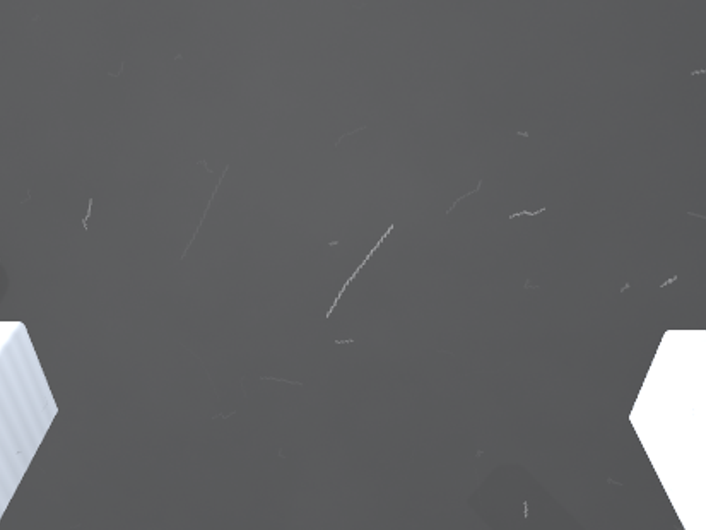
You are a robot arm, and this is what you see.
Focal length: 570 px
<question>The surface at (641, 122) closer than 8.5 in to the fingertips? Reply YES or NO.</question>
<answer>YES</answer>
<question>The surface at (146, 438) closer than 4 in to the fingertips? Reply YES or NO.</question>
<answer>NO</answer>
